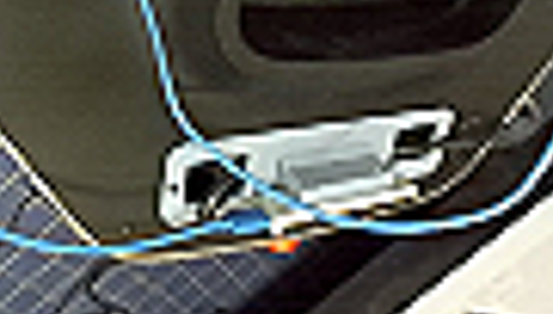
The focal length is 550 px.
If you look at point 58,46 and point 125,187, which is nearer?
point 58,46

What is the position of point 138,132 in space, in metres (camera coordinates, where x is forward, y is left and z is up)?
(0.271, 0.070, 0.012)

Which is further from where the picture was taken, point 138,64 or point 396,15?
point 396,15

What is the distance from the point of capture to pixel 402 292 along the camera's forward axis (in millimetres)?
902

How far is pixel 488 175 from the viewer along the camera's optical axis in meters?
0.958

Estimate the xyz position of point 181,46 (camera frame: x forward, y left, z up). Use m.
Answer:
(0.255, 0.045, 0.052)

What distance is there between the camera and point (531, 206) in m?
0.909

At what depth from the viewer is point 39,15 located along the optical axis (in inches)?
8.39

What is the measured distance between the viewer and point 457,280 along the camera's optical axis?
2.913ft

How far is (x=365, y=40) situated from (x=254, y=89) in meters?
0.073

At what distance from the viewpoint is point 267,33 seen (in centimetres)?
28.4

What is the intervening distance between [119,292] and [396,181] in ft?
2.113

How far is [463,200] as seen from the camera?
95.1 cm

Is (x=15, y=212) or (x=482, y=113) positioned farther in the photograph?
(x=15, y=212)

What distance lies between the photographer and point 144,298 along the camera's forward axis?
3.030 feet

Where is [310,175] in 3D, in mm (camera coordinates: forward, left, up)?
(336, -19, -11)

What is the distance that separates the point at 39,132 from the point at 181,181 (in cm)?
8.8

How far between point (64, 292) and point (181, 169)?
0.606 metres

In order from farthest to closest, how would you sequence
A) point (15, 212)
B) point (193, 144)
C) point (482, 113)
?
point (15, 212), point (482, 113), point (193, 144)

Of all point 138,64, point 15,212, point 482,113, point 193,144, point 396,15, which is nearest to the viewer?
point 138,64

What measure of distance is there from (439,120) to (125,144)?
0.231 meters

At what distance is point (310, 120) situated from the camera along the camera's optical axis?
33.6cm

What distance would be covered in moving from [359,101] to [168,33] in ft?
0.470
